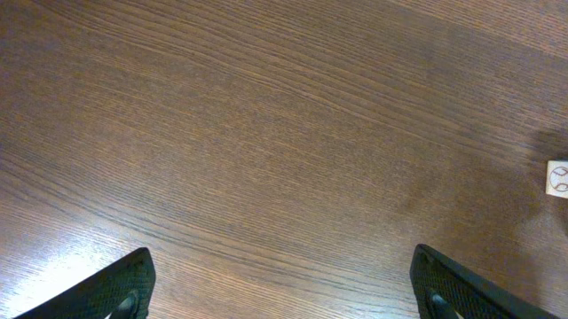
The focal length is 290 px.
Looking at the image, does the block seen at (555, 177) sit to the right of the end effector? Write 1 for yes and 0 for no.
1
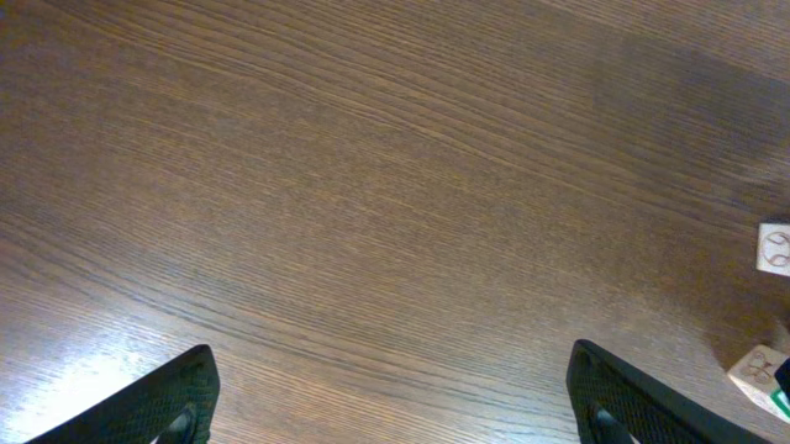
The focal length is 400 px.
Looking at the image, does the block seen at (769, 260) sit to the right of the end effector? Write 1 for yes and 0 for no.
1
